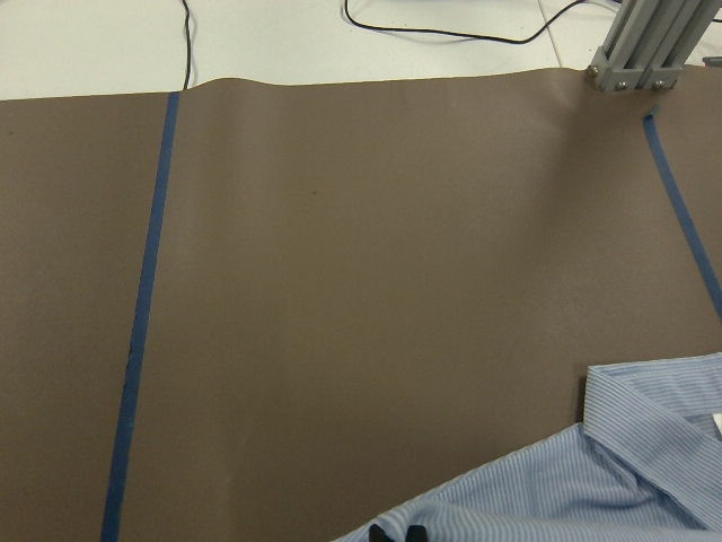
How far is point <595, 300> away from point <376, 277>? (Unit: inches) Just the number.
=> 5.9
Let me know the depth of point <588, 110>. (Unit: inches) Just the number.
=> 17.3
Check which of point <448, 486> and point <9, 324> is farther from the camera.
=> point <9, 324>
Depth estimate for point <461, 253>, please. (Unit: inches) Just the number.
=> 14.9
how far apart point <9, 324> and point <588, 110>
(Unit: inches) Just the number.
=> 18.6
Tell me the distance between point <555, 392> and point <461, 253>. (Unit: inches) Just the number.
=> 4.4
